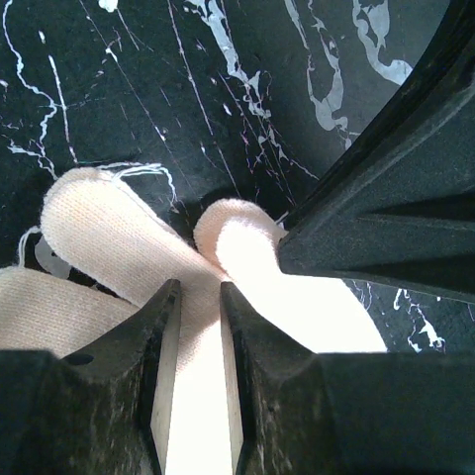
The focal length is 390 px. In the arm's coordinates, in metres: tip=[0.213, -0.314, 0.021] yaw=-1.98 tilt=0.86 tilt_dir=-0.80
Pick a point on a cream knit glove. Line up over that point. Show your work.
Cream knit glove: at (102, 242)
Going straight down, the gripper lands at: (199, 289)
Gap right in the picture ≈ -0.037 m
Gap up in the picture ≈ 0.019 m
Picture right, in the arm's axes = (cos(yaw), sin(yaw)) = (cos(-1.98), sin(-1.98)) = (-0.398, -0.917)
Picture up, in the arm's axes = (-sin(yaw), cos(yaw)) = (0.917, -0.398)
Move = gap right · picture right + gap up · picture up = -0.037 · (-0.398, -0.917) + 0.019 · (0.917, -0.398) = (0.032, 0.026) m
New position = tip + move = (0.213, -0.314) + (0.032, 0.026) = (0.245, -0.288) m
Length of the move = √(0.032² + 0.026²) = 0.041 m
Lined up before the move (within 0.02 m)? 0.041 ≥ 0.02, so no
